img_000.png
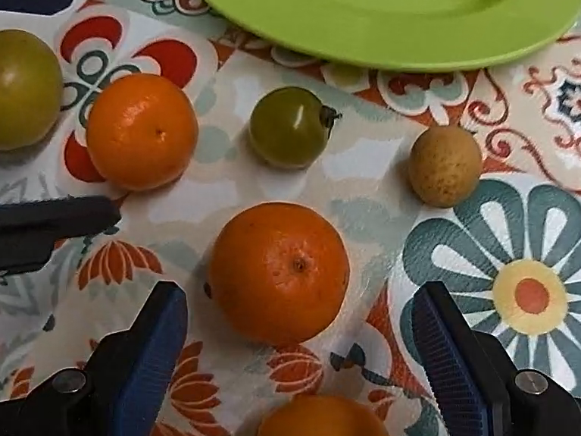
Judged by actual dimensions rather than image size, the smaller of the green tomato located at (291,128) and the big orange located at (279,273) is the green tomato.
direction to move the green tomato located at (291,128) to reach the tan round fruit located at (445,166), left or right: right
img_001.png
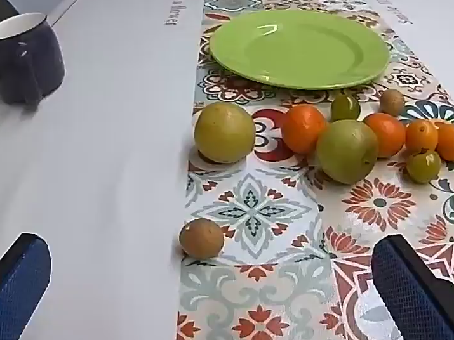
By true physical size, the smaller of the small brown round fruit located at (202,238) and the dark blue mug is the small brown round fruit.
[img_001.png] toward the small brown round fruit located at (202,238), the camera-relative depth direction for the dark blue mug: closer
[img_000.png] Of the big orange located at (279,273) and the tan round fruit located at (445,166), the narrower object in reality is the tan round fruit.
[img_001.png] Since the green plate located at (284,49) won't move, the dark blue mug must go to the right in the image to meet it.
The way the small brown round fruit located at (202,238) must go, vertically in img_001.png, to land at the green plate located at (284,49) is up.
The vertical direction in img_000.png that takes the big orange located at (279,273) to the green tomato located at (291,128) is up.
